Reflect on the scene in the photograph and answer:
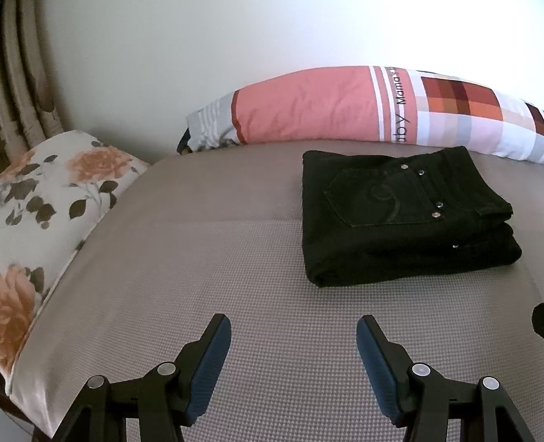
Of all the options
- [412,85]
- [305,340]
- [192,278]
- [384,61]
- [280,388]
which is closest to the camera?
[280,388]

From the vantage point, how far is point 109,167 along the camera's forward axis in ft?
1.739

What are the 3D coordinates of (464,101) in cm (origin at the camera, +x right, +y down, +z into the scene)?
(35.3, -24.4, 34.4)

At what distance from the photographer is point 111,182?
0.506 m

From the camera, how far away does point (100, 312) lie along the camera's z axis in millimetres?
265

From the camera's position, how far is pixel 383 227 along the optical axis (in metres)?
0.238

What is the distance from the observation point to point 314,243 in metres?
0.247

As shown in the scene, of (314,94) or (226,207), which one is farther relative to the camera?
(314,94)

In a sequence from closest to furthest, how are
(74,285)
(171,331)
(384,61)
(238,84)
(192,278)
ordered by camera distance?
(171,331), (192,278), (74,285), (384,61), (238,84)

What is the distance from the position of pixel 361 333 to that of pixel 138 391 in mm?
91

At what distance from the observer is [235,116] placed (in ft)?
1.695

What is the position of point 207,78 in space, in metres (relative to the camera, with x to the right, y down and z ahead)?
(-0.163, -0.353, 0.545)

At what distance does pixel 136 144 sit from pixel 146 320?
2.153ft

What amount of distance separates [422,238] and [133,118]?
0.790m

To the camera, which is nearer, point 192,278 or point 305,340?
point 305,340

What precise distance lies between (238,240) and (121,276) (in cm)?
17.7

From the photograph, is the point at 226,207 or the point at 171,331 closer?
the point at 171,331

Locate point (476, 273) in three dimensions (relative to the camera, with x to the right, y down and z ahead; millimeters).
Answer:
(220, 50, 207)

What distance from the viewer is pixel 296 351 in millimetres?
194

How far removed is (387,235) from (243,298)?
0.153 meters

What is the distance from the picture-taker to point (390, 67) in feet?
1.361

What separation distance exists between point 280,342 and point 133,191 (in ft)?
1.560

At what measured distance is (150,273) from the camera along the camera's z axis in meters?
0.301
